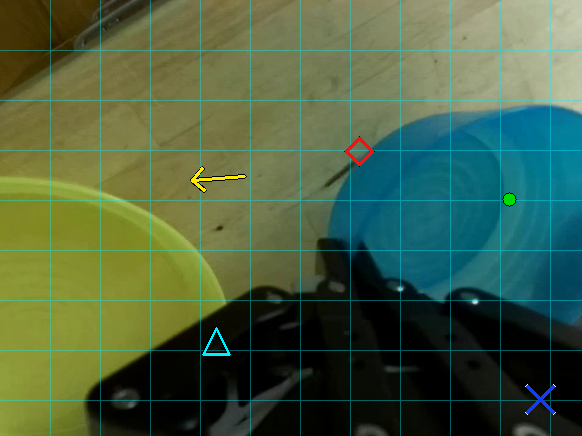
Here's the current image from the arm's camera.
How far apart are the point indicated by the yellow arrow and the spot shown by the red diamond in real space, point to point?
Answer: approximately 82 millimetres
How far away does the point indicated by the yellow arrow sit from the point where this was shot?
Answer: approximately 200 millimetres
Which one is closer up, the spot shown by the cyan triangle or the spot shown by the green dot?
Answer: the spot shown by the cyan triangle
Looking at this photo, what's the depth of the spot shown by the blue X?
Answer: approximately 104 millimetres
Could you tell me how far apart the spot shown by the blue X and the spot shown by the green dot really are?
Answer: approximately 118 millimetres
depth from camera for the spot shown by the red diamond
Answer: approximately 222 millimetres
